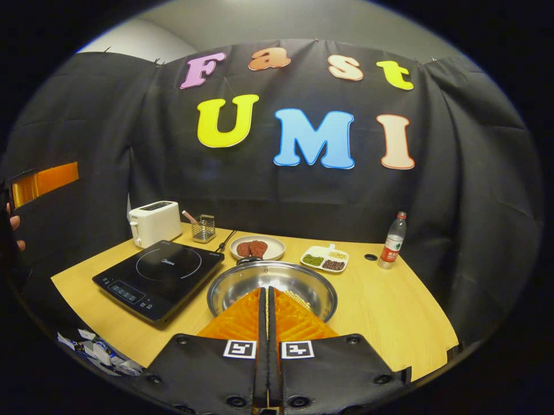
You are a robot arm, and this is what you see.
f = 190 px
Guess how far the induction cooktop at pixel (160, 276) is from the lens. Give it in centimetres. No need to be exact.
37 centimetres
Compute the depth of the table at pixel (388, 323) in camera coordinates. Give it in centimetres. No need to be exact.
30 centimetres
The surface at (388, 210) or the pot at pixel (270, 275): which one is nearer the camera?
The pot at pixel (270, 275)
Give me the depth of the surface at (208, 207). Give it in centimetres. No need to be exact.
92 centimetres
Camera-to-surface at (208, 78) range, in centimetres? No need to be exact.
75 centimetres
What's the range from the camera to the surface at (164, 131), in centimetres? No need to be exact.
80 centimetres
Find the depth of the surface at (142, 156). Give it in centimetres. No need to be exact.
82 centimetres
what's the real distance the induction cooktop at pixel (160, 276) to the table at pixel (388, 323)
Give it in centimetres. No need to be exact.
58 centimetres
